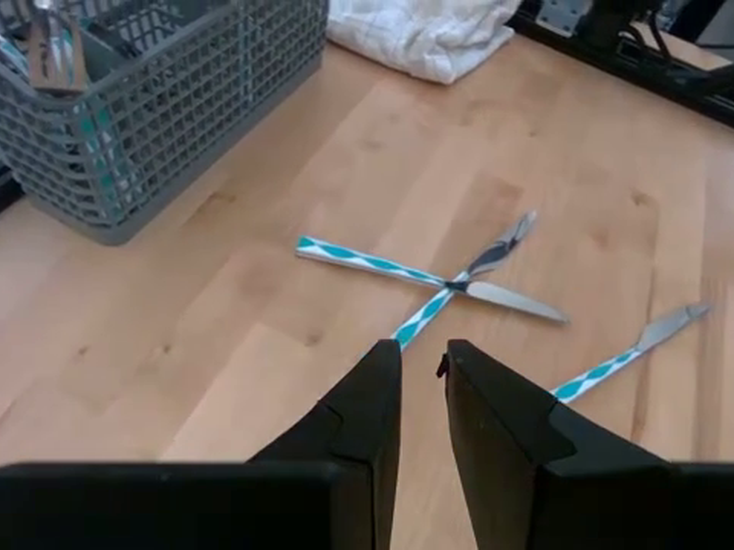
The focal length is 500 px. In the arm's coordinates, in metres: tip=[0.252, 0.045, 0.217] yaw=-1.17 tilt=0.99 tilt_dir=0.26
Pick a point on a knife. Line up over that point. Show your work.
Knife: at (669, 326)
Going straight down, the gripper lands at: (322, 534)
Error right in the picture ≈ 0.285 m
Error up in the picture ≈ 0.167 m
Picture right, in the arm's axes = (cos(yaw), sin(yaw)) = (cos(-1.17), sin(-1.17)) = (0.390, -0.921)
Picture up, in the arm's axes = (-sin(yaw), cos(yaw)) = (0.921, 0.390)
Move = error right × picture right + error up × picture up = 0.285 × (0.390, -0.921) + 0.167 × (0.921, 0.390) = (0.265, -0.197) m
Goal = tip + move = (0.252, 0.045) + (0.265, -0.197) = (0.517, -0.152) m
Distance to move = √(0.265² + (-0.197)²) = 0.330 m
Lined up before the move (within 0.02 m)? 0.330 ≥ 0.02, so no
